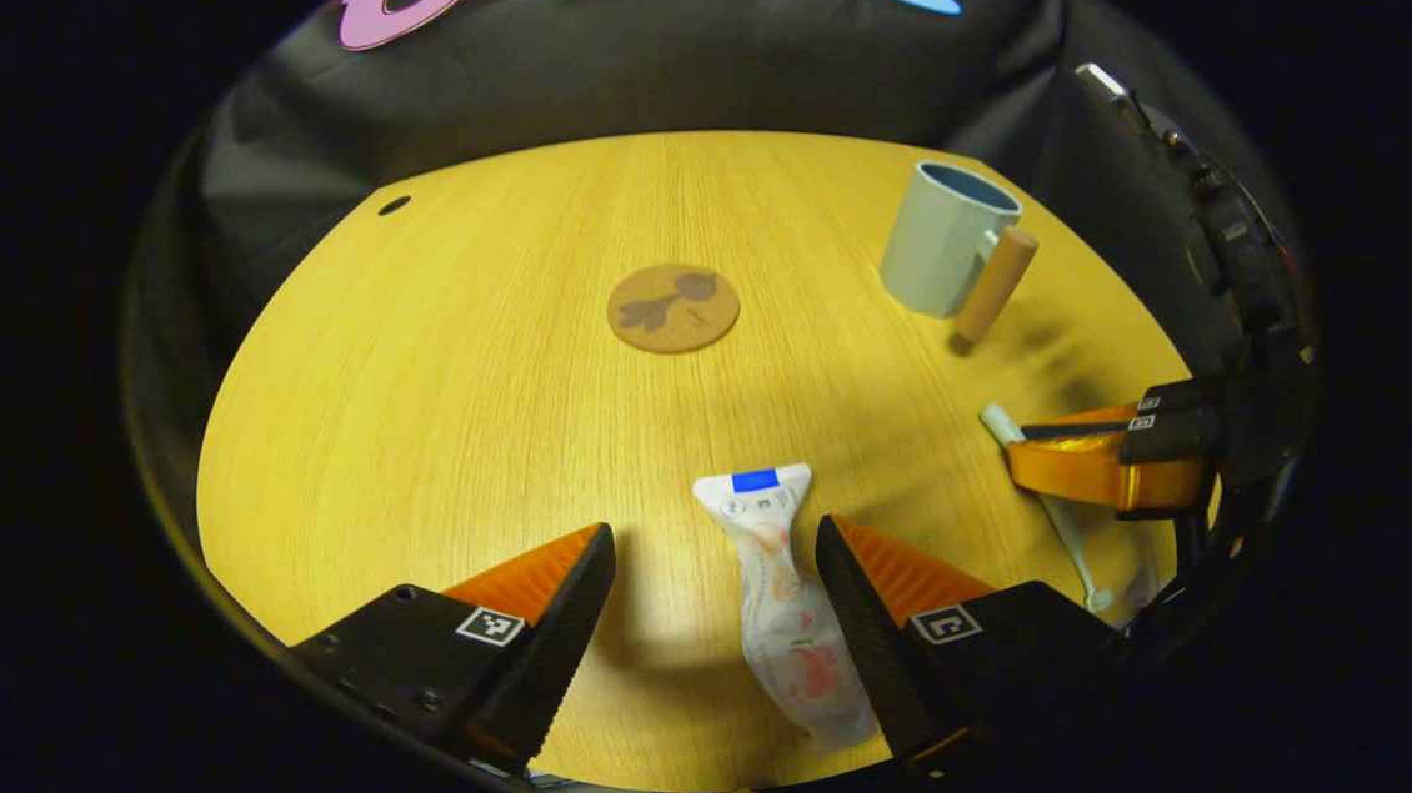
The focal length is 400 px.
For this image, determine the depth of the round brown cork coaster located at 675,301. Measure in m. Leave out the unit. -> 0.237
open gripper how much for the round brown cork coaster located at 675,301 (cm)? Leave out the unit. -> 7.8
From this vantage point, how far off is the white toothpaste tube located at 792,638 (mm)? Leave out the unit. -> 110
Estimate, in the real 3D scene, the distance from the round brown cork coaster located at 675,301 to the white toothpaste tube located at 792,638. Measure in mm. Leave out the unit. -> 207
